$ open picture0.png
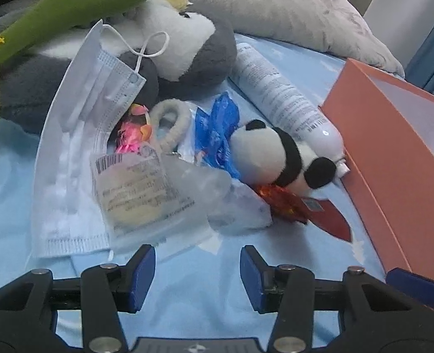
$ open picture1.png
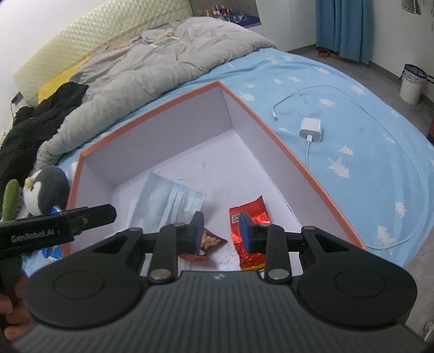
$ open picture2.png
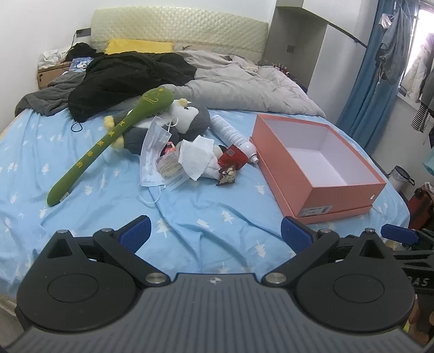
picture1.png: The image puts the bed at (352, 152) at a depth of 30.6cm.
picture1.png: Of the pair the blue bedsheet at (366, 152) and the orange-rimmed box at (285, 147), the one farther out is the blue bedsheet.
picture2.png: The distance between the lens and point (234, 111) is 85.8cm.
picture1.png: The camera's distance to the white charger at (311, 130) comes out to 34.1cm.
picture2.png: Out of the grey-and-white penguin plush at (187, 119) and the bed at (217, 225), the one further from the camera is the grey-and-white penguin plush.
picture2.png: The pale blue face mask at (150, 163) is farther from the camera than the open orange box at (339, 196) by 9.3cm.
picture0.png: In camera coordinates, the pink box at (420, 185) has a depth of 26.6cm.
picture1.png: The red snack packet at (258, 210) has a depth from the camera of 26.9cm.
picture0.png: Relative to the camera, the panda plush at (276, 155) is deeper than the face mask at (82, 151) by 5.6cm.
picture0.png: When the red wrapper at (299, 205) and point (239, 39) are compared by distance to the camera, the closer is the red wrapper at (299, 205).
